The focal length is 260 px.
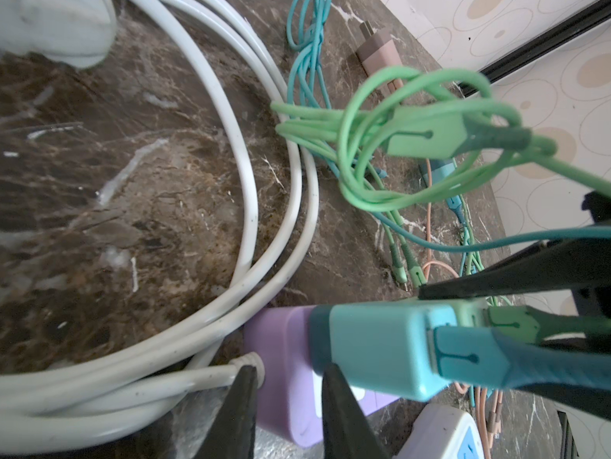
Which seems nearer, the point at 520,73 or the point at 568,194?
the point at 568,194

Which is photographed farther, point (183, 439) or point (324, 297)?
point (324, 297)

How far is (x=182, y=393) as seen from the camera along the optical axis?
0.092 metres

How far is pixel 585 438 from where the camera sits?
1.900ft

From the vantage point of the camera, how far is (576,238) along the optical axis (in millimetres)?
105

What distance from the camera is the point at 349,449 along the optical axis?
2.38 inches

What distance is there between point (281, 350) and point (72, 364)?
70mm

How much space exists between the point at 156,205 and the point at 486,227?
55.2 centimetres

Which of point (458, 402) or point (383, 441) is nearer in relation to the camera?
point (383, 441)

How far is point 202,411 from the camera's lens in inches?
4.08

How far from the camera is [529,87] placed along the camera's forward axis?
0.631 metres

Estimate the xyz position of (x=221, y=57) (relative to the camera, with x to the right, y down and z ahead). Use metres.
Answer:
(-0.050, -0.095, 0.153)

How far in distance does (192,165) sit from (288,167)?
65mm

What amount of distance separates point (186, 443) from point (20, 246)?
87mm

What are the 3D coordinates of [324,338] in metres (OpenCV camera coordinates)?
(0.006, 0.038, 0.098)

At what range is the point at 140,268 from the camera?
10.0 cm

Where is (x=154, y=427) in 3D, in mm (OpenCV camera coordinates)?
(-55, 67, 91)

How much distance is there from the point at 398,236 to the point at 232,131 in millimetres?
183

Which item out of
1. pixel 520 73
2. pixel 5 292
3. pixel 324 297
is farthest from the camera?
pixel 520 73

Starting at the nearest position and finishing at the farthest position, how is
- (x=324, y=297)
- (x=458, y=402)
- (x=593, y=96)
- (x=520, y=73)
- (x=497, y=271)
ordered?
(x=497, y=271), (x=324, y=297), (x=458, y=402), (x=593, y=96), (x=520, y=73)

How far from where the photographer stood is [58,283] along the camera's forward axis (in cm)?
8.2

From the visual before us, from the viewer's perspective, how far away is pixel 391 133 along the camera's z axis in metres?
0.087

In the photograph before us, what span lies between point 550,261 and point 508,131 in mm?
57
